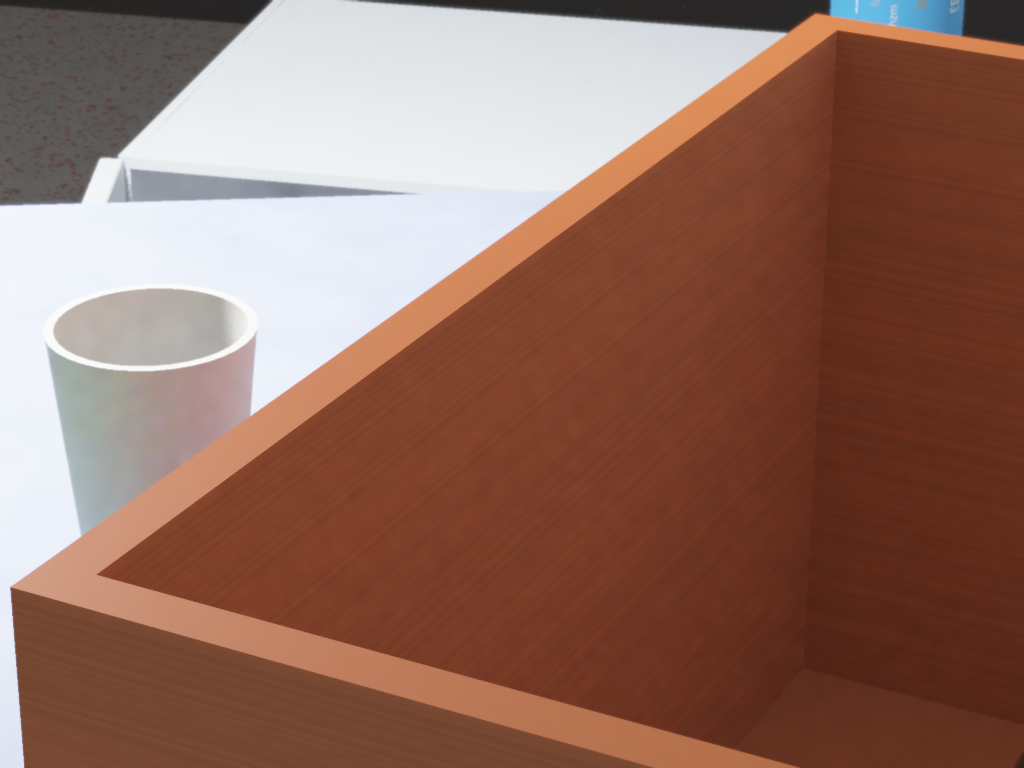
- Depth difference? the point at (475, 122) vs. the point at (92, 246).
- Along the depth axis, the point at (475, 122) lies beyond the point at (92, 246) by 49.4 centimeters.
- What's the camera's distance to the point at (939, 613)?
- Along the camera's viewing axis, the point at (939, 613) is 91.6 centimeters out.
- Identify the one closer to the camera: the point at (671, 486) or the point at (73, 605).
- Comparing how far the point at (671, 486) and the point at (73, 605) are from the camera, the nearer is the point at (73, 605).
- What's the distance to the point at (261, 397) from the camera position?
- The distance between the lens and the point at (261, 397) is 114.1 centimeters.
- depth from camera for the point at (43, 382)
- Relative to the camera, the point at (43, 382) sits at a depth of 115.3 centimeters.
